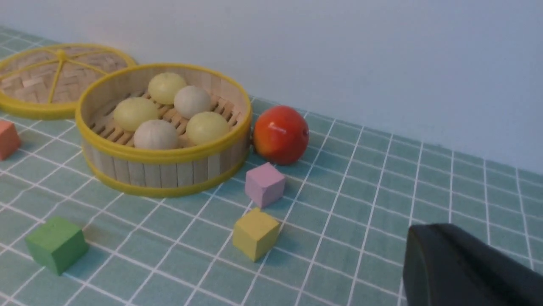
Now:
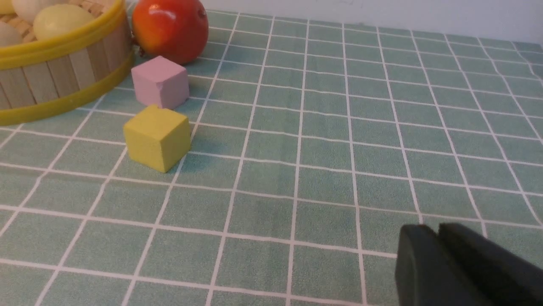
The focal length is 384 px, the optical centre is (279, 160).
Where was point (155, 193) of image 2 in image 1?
[245, 278]
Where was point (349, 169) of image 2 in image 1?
[397, 292]
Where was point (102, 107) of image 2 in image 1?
[219, 194]
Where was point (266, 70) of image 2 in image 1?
[346, 180]
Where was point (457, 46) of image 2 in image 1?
[525, 185]
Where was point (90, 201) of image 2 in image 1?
[201, 274]
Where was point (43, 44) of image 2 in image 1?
[194, 150]
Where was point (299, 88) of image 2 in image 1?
[370, 203]
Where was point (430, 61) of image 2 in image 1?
[495, 197]
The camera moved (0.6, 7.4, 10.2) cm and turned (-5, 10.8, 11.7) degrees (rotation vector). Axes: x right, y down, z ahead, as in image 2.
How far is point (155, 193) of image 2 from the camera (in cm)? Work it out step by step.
Same point in image 1: (245, 278)
Lens distortion: small
Corrected for the turn = (245, 278) rotated by (5, -10.8, -11.7) degrees = (194, 257)
Shift in y = 257 − 193 = 64 px
Pixels from centre = 257 − 160 = 97 px
Depth = (focal length × move down − pixels from centre × move ahead) / shift = (384 × 7.4 − 97 × 10.2) / 64 = (2841.6 − 989.4) / 64 = 1852.2 / 64 = 28.9 cm
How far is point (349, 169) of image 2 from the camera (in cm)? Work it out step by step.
Same point in image 1: (397, 292)
Lens distortion: small
Corrected for the turn = (397, 292) rotated by (5, -10.8, -11.7) degrees = (339, 233)
Shift in y = 233 − 169 = 64 px
Pixels from centre = 233 − 160 = 73 px
Depth = (focal length × move down − pixels from centre × move ahead) / shift = (384 × 7.4 − 73 × 10.2) / 64 = (2841.6 − 744.6) / 64 = 2097 / 64 = 32.8 cm
